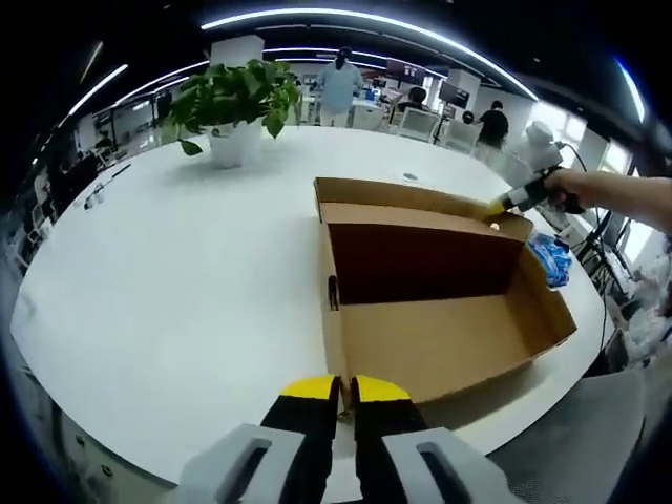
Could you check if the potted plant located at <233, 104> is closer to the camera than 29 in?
Yes.
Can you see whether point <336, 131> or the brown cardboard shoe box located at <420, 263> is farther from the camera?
Point <336, 131>.
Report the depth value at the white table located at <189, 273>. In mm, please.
Around 242 mm.
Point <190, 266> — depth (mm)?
Around 251 mm.
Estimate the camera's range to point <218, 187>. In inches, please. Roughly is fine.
Around 16 in.
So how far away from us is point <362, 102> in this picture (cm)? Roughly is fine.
Around 263 cm.
